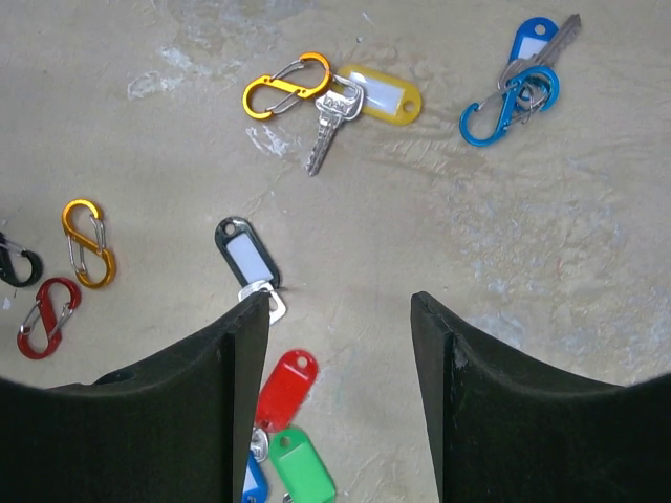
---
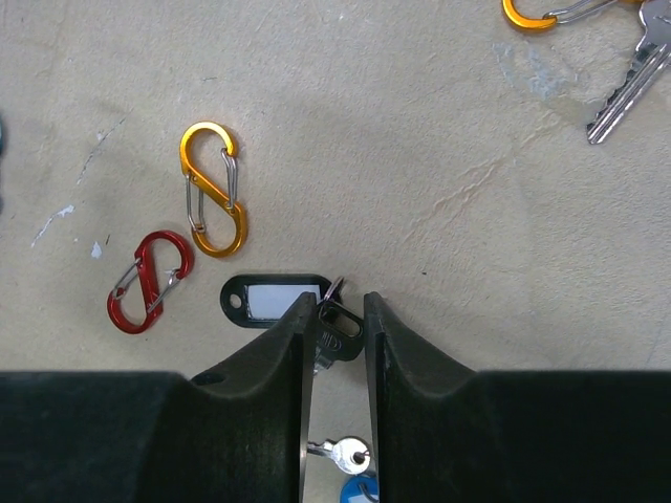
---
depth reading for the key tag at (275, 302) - 16.2 centimetres
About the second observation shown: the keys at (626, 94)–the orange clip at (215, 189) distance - 14.1 centimetres
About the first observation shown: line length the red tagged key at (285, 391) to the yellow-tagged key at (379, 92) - 16.7 centimetres
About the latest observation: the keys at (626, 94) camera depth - 12.5 centimetres
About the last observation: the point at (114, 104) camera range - 16.4 centimetres
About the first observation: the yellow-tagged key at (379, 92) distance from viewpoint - 21.6 centimetres
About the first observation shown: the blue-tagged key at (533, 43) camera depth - 20.9 centimetres
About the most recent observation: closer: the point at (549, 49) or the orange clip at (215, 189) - the point at (549, 49)
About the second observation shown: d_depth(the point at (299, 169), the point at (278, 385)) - 8.1 centimetres
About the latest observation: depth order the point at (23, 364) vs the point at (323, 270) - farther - the point at (23, 364)
